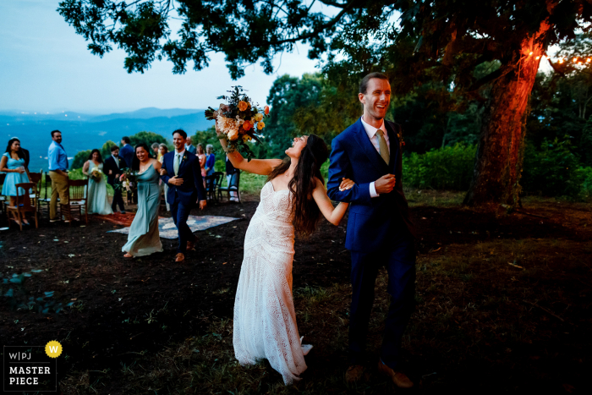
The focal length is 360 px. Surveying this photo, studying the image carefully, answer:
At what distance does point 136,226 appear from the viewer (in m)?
6.44

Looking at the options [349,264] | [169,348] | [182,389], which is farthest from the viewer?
[349,264]

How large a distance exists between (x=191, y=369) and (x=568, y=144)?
14.1 m

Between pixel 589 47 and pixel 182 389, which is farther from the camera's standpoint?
pixel 589 47

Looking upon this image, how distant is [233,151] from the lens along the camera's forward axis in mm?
3100

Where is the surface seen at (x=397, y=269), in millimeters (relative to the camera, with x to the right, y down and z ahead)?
(766, 541, 2742)

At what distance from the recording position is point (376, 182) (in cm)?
251

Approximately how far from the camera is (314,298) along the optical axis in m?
4.44

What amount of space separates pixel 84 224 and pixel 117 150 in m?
2.65

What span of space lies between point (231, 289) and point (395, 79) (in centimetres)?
756

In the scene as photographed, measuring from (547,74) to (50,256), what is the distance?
31.2 meters

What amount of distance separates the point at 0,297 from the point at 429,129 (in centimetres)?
2650

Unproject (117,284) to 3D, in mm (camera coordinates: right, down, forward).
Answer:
(-2548, 1241, 5195)

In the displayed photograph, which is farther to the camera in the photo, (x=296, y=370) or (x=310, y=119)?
(x=310, y=119)

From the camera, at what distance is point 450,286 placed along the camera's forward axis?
15.7 ft

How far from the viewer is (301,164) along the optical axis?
296 centimetres

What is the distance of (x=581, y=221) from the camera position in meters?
8.83

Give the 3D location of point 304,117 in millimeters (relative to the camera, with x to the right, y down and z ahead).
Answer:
(283, -2805, 12867)

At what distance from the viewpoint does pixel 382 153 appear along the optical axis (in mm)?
2732

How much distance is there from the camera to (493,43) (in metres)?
8.44

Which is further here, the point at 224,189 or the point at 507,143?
the point at 224,189

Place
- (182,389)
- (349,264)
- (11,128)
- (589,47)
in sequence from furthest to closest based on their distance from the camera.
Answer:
(589,47) → (11,128) → (349,264) → (182,389)

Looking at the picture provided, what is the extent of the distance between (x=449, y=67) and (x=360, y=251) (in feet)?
26.6
